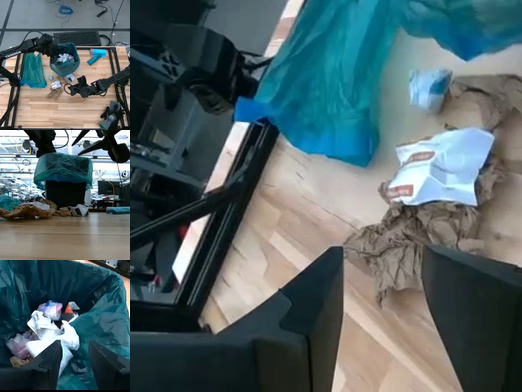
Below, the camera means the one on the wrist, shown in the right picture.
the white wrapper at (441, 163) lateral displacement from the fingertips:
right by 6.1 cm
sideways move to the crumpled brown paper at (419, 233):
right by 4.8 cm
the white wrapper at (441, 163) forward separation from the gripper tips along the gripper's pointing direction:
17.4 cm
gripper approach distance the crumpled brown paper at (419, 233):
17.1 cm
